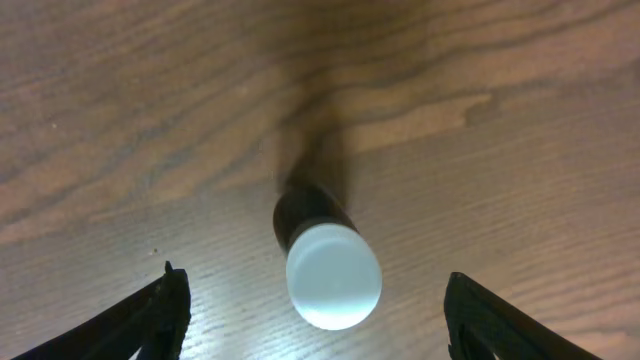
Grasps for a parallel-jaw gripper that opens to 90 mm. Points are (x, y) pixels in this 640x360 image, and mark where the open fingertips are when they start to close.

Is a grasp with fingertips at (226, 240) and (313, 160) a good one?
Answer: No

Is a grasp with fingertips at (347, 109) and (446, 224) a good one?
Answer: No

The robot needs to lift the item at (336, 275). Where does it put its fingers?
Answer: [[261, 275], [385, 229]]

